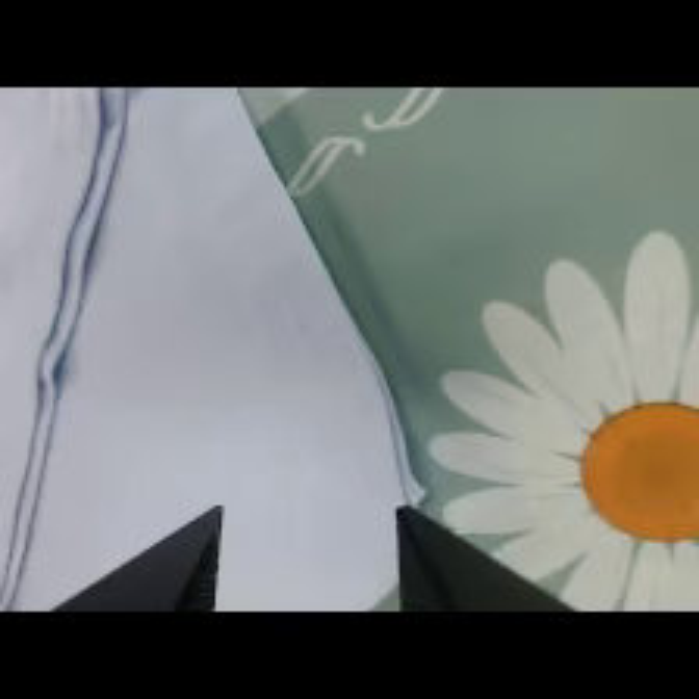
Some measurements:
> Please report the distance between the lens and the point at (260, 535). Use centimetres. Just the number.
25.9
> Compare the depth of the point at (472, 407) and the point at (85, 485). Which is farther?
point at (85, 485)
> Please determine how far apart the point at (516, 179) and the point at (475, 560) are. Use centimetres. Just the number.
9.5
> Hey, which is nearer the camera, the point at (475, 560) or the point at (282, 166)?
point at (475, 560)
